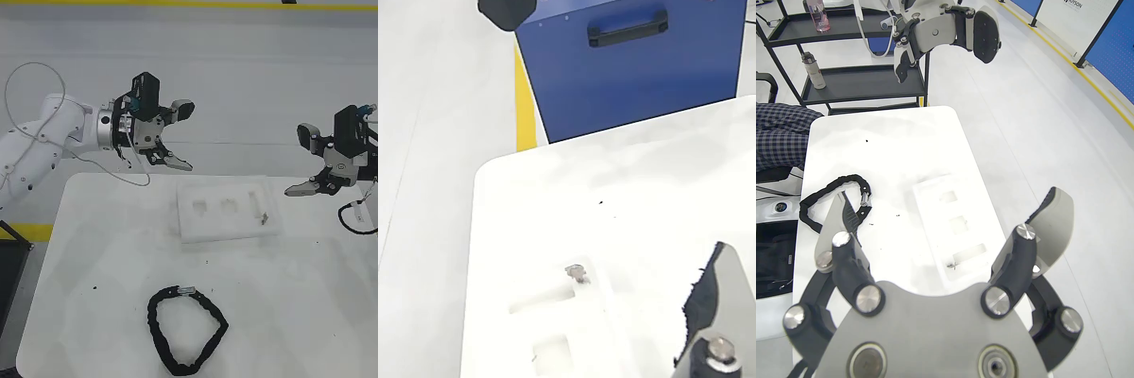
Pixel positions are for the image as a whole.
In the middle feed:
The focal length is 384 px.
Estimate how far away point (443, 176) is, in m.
1.847
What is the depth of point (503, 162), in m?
0.810
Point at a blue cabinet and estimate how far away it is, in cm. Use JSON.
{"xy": [632, 45], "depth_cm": 71.1}
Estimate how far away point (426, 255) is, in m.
1.566
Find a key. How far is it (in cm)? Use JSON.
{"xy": [576, 273], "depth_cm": 54.6}
